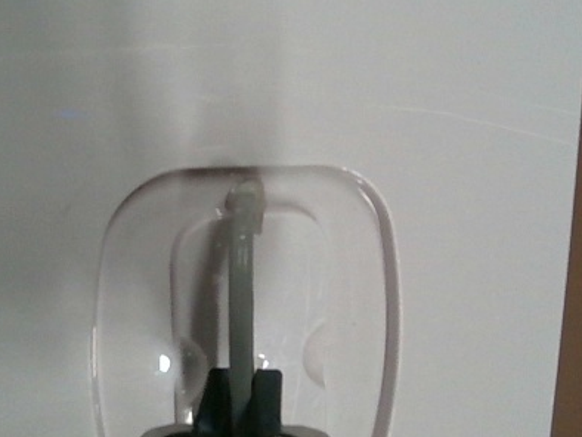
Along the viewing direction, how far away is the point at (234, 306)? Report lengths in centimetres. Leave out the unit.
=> 17.3
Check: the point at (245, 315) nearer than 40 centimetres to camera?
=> yes
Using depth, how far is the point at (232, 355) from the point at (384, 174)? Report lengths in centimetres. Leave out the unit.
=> 11.0
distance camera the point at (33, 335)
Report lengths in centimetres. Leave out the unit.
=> 20.0
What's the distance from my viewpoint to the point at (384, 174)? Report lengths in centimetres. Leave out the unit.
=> 23.9
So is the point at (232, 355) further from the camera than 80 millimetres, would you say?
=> yes
